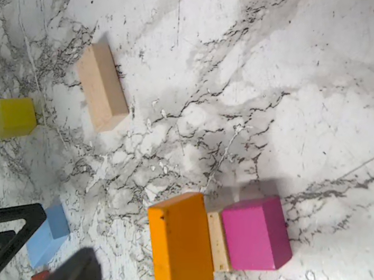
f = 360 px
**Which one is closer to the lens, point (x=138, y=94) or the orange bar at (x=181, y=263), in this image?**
the orange bar at (x=181, y=263)

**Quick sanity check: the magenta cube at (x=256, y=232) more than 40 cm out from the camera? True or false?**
false

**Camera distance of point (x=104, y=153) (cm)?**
Looks like 32.0 cm.

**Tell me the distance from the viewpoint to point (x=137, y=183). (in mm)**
Estimated at 289 mm.

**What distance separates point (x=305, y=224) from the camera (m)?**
0.180 m.

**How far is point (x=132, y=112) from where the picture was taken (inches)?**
Point (x=132, y=112) sits about 11.2 in away.

